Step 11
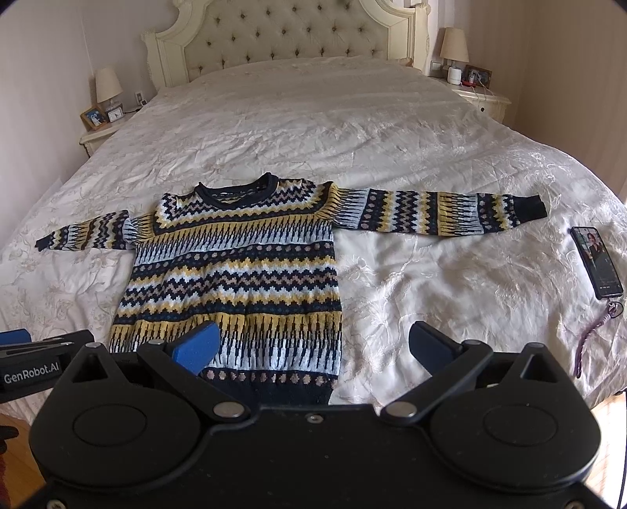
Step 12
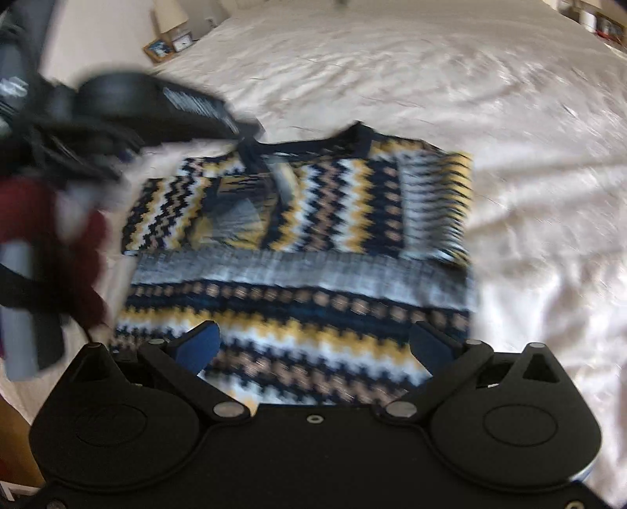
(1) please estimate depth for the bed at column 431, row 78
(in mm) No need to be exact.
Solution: I'd estimate 411 mm.
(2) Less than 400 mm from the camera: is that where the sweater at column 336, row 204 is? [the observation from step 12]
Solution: Yep
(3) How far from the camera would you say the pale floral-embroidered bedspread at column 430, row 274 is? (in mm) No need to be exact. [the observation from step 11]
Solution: Approximately 447 mm.
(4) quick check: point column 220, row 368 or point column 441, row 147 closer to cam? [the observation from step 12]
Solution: Point column 220, row 368 is closer to the camera.
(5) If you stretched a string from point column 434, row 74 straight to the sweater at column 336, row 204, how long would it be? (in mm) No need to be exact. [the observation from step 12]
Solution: That's roughly 344 mm.
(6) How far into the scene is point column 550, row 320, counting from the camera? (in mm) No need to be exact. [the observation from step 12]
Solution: Depth: 189 mm.
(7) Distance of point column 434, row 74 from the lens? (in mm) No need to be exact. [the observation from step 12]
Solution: Somewhere near 417 mm.
